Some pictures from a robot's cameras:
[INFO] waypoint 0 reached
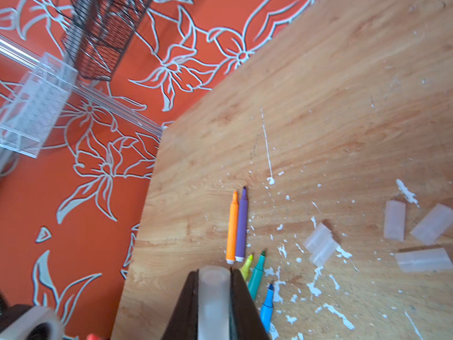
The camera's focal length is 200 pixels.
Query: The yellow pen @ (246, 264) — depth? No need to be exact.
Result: about 33 cm
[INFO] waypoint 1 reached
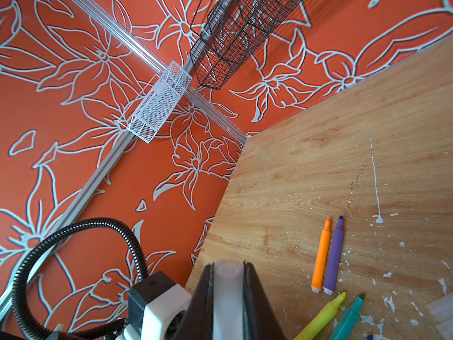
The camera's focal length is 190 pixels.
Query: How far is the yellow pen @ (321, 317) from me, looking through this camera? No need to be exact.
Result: about 29 cm
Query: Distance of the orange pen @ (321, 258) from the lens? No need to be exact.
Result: about 33 cm
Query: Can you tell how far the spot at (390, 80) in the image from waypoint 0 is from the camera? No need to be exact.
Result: about 28 cm
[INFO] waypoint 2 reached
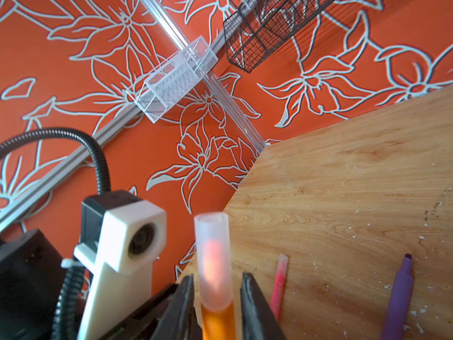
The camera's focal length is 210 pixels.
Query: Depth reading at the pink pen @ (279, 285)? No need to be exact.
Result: about 35 cm
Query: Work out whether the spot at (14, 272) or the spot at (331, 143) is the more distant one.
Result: the spot at (331, 143)
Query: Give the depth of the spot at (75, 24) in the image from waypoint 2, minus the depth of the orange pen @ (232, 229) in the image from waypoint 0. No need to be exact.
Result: 20 cm
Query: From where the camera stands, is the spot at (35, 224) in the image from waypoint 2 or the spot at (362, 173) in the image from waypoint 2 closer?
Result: the spot at (362, 173) in the image from waypoint 2
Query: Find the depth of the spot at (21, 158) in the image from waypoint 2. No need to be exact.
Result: about 48 cm
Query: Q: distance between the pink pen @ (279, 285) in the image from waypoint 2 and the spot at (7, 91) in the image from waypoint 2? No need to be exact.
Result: about 73 cm
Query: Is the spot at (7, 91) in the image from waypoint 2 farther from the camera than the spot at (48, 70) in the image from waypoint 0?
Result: no
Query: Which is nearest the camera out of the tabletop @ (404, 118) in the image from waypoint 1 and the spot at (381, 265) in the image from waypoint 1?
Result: the spot at (381, 265) in the image from waypoint 1
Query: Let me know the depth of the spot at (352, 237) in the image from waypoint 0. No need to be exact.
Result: about 25 cm
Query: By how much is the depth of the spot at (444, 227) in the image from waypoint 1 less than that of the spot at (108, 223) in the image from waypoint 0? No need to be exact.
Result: 46 cm
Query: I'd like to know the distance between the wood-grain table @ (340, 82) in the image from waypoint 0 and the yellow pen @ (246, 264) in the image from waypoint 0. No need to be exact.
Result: about 31 cm
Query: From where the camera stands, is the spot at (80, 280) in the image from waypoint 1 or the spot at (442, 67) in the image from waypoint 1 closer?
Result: the spot at (442, 67) in the image from waypoint 1
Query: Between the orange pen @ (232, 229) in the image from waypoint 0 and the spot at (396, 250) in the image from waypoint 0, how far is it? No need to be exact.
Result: about 22 cm
